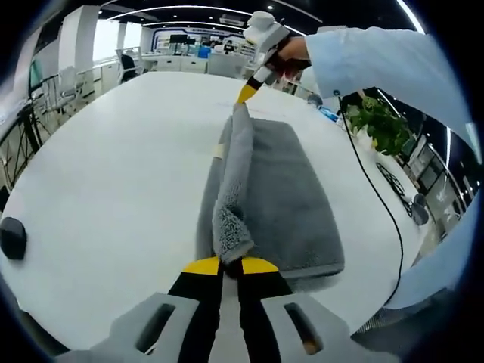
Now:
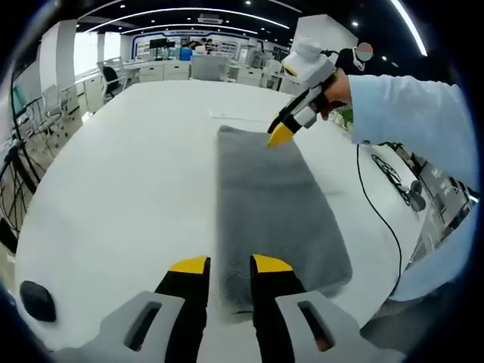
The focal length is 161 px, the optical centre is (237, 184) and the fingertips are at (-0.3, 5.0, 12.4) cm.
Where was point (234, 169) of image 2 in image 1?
[228, 144]
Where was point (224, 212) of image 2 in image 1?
[213, 184]
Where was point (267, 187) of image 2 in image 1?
[259, 162]
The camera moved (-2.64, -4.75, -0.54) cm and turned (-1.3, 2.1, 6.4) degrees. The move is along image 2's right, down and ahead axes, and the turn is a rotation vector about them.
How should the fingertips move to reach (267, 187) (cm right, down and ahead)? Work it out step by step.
Match in image 1: (259, 162)
Lens distortion: small
Without the rotation = (259, 162) rotated by (1.3, -2.1, -6.4) degrees = (250, 156)
Shift in y = 156 - 187 = -31 px
Pixels from centre = 156 - 184 = -28 px
Depth = (focal length * move down - pixels from centre * move ahead) / shift = (161 * (-4.75) - (-28) * (-0.54)) / (-31) = (-764.75 - 15.12) / (-31) = -779.87 / (-31) = 25.2 cm
Right of the camera = (x - centre x) * depth / focal length = (267 - 237) * 25.2 / 161 = 4.7 cm
Down from the camera = (y - centre y) * depth / focal length = (187 - 184) * 25.2 / 161 = 0.5 cm
From the fingertips = (right, down, depth) - fingertips = (4.7, 0.5, 25.2) - (-0.3, 5.0, 12.4) = (5.0, -4.5, 12.8) cm
Between the fingers? no
